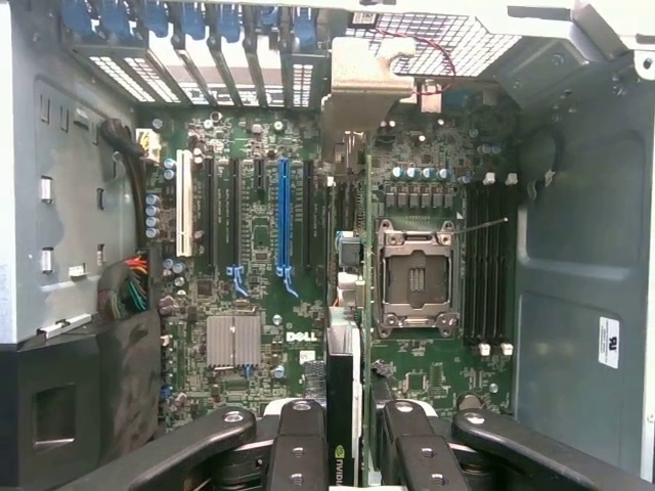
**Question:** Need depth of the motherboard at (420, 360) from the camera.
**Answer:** Depth: 35.7 cm.

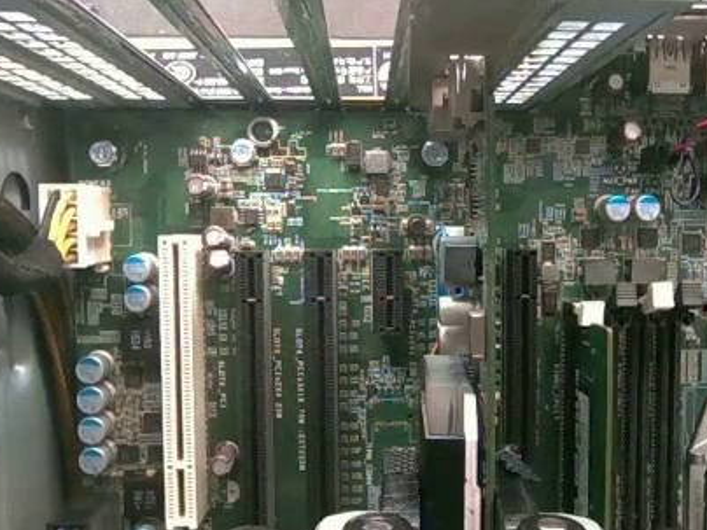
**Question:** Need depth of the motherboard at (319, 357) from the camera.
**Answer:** Depth: 21.5 cm.

